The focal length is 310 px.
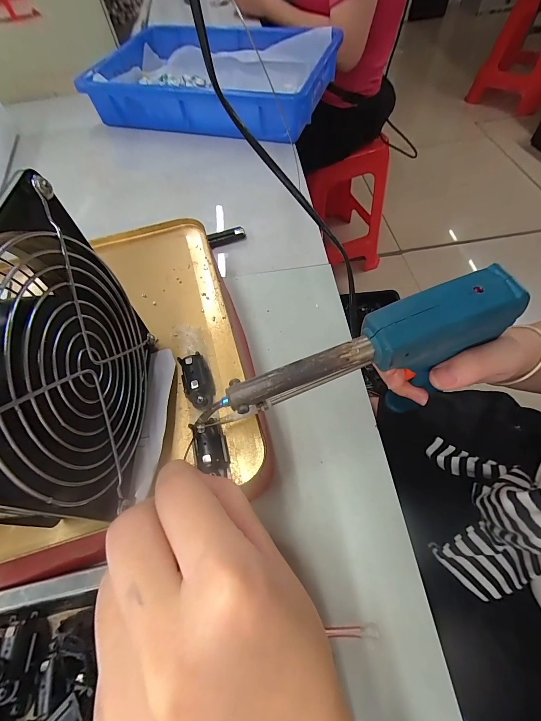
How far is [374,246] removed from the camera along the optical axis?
1.28 metres

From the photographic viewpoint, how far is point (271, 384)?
16.0 cm

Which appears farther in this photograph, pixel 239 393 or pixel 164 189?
pixel 164 189

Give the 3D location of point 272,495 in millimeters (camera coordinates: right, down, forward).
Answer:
(1, 97, 224)

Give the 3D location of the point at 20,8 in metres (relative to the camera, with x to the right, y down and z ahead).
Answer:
(-0.397, -0.560, 0.494)

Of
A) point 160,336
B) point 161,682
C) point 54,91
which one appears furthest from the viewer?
point 54,91

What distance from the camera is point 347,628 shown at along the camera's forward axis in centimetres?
18.0

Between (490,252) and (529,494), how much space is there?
1.62 m

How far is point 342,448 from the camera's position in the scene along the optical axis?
23.8cm

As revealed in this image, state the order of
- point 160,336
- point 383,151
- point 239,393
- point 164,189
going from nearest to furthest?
point 239,393
point 160,336
point 164,189
point 383,151

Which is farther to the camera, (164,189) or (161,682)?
(164,189)

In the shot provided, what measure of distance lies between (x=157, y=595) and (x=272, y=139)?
0.54m

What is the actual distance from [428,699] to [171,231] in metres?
0.36

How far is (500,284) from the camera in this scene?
158 mm

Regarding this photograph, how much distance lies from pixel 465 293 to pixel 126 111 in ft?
1.90

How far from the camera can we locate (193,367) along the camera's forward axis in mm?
196

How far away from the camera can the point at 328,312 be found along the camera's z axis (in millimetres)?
302

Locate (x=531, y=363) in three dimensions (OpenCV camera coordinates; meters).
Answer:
(0.212, 0.002, 0.252)

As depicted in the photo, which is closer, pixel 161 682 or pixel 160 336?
pixel 161 682

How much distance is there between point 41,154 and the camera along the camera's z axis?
536 mm

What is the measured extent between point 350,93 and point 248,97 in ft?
1.82

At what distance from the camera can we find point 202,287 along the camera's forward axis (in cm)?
24.5

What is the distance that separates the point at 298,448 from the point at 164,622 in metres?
0.16
